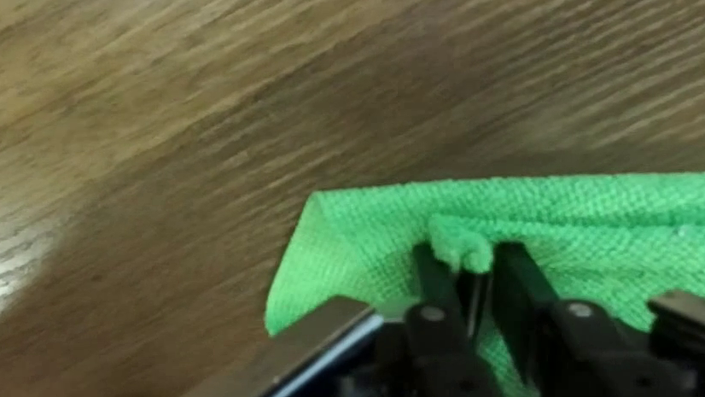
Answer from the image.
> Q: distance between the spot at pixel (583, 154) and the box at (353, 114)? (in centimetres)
I can't spot any box.
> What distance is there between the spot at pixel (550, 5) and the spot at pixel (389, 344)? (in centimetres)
Approximately 9.2cm.
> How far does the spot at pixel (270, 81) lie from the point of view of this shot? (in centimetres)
Its depth is about 16.2cm.
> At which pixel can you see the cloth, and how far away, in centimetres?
(461, 243), 15.4cm
